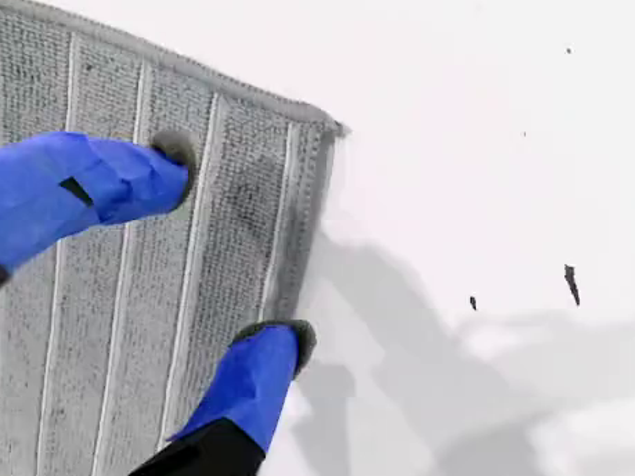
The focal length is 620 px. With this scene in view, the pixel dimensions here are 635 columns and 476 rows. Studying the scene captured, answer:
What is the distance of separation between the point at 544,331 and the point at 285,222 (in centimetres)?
7.5

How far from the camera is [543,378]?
6.16 inches

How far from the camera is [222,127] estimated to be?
17.2 centimetres

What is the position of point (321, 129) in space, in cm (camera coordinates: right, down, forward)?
(0.1, -2.9, 17.1)

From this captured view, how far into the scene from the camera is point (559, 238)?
0.150m

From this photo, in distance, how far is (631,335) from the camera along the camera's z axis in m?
0.146

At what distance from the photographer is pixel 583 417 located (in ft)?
0.503

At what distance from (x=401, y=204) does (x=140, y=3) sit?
3.83 inches

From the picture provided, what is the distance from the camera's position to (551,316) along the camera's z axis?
0.154 metres

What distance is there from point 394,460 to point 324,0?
12.6cm

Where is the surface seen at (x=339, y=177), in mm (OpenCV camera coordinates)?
(6, -17, 173)

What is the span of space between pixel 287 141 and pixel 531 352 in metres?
0.086

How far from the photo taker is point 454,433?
16.8 centimetres

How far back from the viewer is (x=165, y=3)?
0.185m

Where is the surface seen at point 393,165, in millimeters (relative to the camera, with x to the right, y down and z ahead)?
(20, -19, 166)

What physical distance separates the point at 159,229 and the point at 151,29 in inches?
2.26

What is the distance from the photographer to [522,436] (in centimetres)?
16.1

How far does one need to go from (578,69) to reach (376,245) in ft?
0.214
